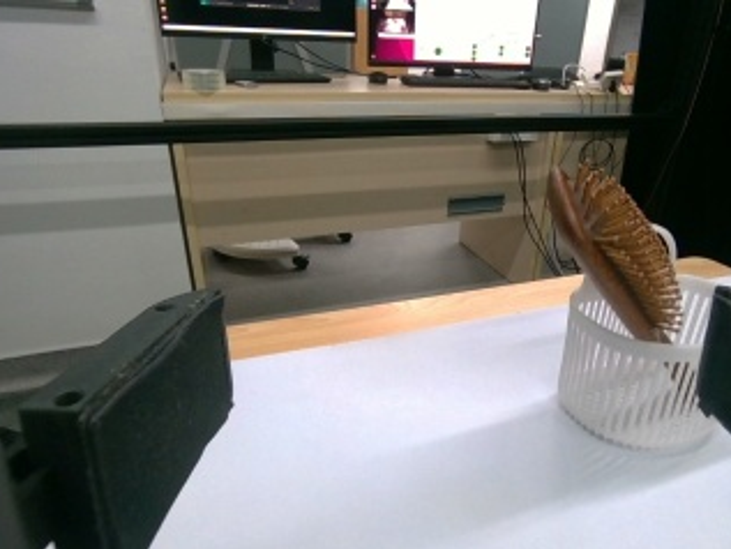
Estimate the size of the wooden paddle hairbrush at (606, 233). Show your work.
True span ≈ 12.6 cm
Opposite edges: (556, 166), (677, 329)
Apparent span = sqrt((677 - 556)^2 + (329 - 166)^2) = 203 px
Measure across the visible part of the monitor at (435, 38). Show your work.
True span ≈ 60.7 cm
Opposite edges: (370, 38), (536, 38)
Apparent span = 536 - 370 = 166 px
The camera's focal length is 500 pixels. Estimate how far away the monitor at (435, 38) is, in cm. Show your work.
Depth = focal length * true span / apparent span = 500 * 60.7 / 166 = 182.8 cm
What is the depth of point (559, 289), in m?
0.62
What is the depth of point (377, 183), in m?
1.53
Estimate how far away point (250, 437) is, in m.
0.36
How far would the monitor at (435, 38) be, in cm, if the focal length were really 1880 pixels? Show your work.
Depth = focal length * true span / apparent span = 1880 * 60.7 / 166 = 687.4 cm
